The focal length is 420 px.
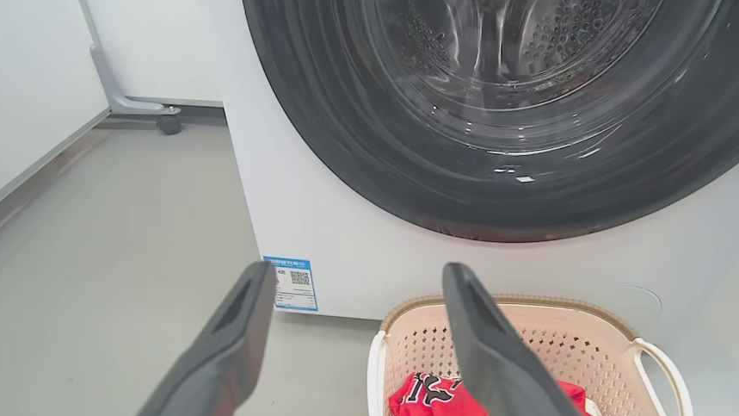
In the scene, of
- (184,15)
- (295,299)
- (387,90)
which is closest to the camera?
(387,90)

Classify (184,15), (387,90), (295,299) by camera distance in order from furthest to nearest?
(184,15) → (295,299) → (387,90)

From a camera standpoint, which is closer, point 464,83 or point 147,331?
point 464,83

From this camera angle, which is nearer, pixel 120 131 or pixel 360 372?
pixel 360 372

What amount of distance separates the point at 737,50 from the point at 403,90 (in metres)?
0.27

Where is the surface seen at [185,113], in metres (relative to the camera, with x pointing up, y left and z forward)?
(0.252, 0.492, 1.119)

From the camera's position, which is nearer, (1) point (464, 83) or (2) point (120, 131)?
(1) point (464, 83)

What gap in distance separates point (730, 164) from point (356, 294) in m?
0.42

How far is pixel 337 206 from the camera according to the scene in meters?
0.49

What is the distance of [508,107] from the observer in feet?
1.41

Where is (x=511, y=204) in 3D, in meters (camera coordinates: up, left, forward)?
(0.002, -0.138, 0.407)

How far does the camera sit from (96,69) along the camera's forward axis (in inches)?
38.37

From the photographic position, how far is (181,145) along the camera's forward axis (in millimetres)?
1027

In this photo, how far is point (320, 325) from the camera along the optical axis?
2.037 feet

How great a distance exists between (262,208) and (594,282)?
40.6 centimetres

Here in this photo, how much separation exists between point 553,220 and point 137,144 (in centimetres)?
99.6

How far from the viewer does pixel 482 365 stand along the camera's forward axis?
7.6 centimetres

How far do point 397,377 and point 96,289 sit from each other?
20.18 inches

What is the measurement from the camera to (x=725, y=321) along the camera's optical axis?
622 millimetres

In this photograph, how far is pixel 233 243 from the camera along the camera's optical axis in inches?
29.76

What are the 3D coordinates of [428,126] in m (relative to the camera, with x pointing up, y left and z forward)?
(0.082, -0.060, 0.426)

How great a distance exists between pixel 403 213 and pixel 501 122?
13.9 cm

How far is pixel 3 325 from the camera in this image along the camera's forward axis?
61.7cm
